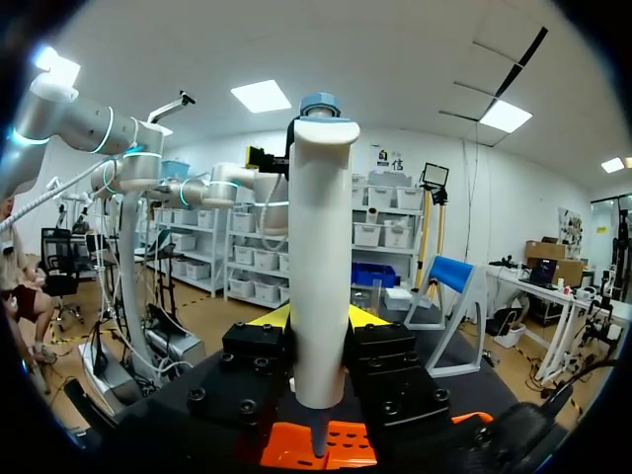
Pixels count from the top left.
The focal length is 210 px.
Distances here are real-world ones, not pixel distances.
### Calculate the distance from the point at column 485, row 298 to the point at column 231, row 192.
0.90 m

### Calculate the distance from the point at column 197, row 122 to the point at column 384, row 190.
3.09 m

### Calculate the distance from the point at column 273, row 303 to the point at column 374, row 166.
2.23 m

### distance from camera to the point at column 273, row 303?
2.43 m

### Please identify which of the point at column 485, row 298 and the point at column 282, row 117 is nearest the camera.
The point at column 485, row 298

